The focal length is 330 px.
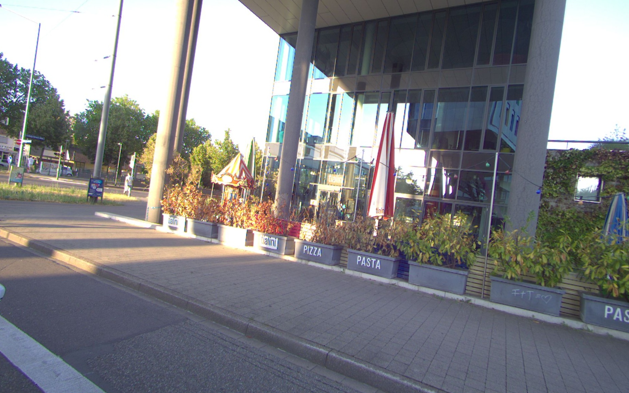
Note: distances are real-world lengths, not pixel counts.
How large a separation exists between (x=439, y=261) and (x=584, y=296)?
2.14 metres

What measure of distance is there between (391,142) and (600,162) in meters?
12.3

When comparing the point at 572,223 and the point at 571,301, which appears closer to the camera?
the point at 571,301

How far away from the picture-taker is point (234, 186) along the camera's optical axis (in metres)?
11.8

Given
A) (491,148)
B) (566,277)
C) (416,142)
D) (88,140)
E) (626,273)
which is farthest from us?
(88,140)

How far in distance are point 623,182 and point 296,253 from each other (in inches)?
658

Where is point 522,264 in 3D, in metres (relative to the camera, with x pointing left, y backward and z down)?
(-3.37, -5.33, 1.06)

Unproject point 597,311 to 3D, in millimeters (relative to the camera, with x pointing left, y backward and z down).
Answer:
(-4195, -4858, 1643)

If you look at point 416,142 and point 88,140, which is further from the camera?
point 88,140

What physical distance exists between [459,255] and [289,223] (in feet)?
12.9

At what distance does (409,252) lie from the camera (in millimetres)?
6218

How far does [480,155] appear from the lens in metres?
13.7

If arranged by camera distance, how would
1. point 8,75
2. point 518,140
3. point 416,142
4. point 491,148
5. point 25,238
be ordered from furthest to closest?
point 8,75 → point 416,142 → point 491,148 → point 518,140 → point 25,238

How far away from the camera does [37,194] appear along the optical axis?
16.4 meters

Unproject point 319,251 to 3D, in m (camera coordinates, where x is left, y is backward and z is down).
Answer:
(-0.10, -7.18, 1.16)

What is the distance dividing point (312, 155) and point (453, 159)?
23.2 ft

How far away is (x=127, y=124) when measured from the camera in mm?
64655

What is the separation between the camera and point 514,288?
17.7ft

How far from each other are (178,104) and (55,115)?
51.4 metres

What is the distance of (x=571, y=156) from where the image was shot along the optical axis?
16234mm

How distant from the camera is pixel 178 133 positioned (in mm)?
13666

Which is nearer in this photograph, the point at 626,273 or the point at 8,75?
the point at 626,273

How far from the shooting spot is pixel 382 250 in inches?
270
